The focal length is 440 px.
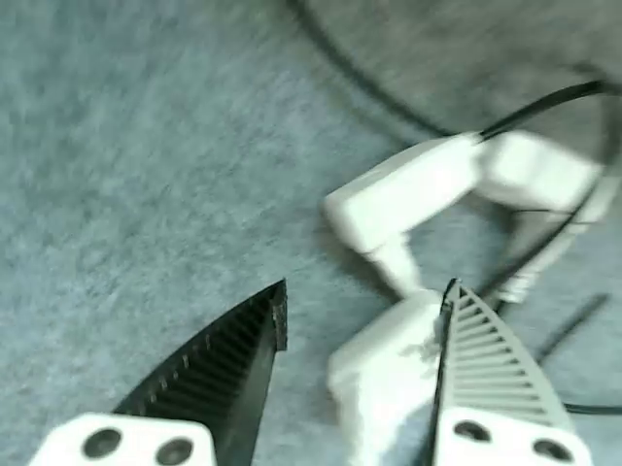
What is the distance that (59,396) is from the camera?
0.15 metres

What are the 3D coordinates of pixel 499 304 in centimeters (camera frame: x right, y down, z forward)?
(7.8, 2.9, 18.5)

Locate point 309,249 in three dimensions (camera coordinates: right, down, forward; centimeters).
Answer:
(-0.1, 0.6, 16.8)

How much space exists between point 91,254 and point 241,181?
0.06 m

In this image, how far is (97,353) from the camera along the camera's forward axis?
15.3cm

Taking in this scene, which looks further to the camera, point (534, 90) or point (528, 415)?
point (534, 90)

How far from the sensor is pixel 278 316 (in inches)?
4.64

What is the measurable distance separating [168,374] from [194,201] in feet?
0.27

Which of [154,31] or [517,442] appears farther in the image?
[154,31]

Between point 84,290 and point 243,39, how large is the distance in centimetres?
10.6

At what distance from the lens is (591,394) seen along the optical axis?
194mm

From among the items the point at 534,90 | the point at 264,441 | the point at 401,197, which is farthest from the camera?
the point at 534,90

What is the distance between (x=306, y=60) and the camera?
16.6cm

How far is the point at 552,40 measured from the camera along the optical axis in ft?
0.61

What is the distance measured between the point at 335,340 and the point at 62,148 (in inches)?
4.71

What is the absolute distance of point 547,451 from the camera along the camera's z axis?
7.4cm

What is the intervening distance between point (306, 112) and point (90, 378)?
0.12 m

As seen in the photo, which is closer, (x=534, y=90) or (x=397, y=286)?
(x=397, y=286)

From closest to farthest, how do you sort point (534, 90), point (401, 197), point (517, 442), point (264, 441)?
point (517, 442)
point (401, 197)
point (264, 441)
point (534, 90)

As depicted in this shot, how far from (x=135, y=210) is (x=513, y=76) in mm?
160

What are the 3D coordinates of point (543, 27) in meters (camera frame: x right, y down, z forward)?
(0.098, -0.087, 0.186)

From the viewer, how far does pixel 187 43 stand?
158 millimetres

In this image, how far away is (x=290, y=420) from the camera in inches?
6.58
